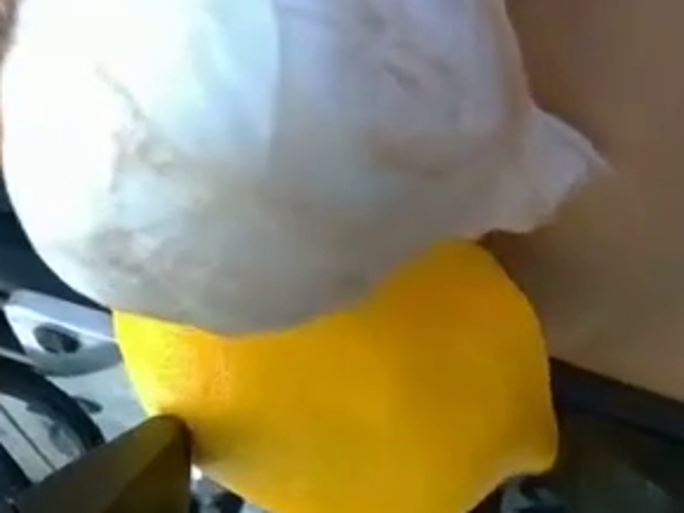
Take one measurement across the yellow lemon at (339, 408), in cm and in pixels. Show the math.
Real size ≈ 4.9 cm
Edges: (196, 438), (549, 366)
Size in pixels = sqrt((549 - 196)^2 + (438 - 366)^2) = 360 px
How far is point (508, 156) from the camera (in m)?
0.071
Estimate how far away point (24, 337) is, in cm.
15.5
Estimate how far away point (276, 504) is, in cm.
10.1
